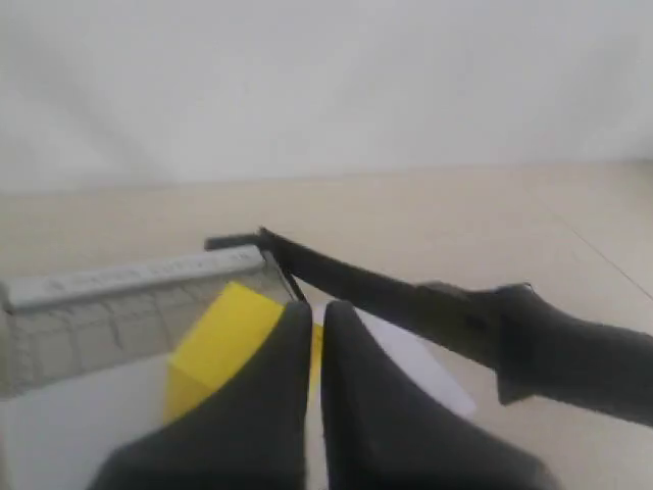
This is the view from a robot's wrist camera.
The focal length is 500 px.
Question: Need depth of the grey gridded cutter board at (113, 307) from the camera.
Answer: It's 32.8 centimeters away.

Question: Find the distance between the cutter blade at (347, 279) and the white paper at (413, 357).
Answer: Straight line: 11.8 centimeters.

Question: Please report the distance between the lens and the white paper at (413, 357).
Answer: Approximately 39.1 centimeters.

